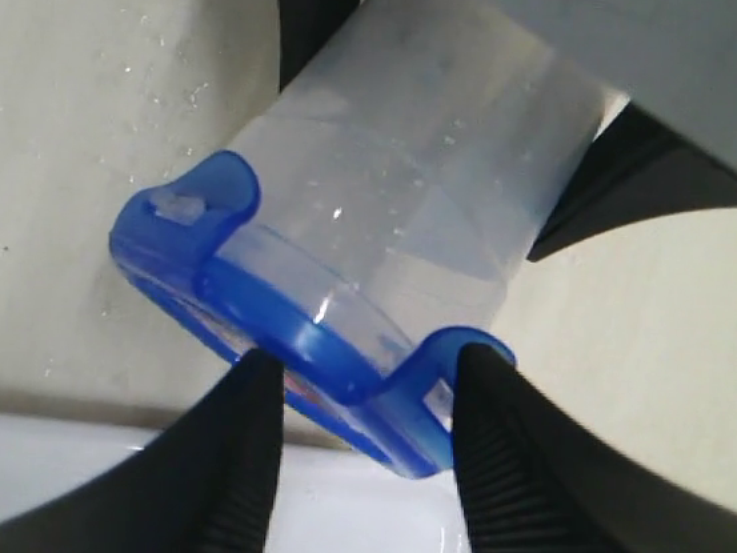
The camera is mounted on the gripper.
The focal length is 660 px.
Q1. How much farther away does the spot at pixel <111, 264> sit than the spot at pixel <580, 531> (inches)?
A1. 5.4 in

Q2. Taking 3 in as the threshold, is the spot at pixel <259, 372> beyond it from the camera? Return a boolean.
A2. true

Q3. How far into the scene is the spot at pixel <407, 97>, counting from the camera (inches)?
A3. 4.9 in

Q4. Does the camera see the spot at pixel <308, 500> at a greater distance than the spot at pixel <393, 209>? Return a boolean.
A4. true

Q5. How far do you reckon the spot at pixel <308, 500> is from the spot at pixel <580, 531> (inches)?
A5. 6.6 in

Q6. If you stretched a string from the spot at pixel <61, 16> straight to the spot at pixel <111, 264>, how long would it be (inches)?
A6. 3.0 in

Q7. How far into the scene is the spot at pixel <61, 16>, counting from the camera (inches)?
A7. 7.6 in

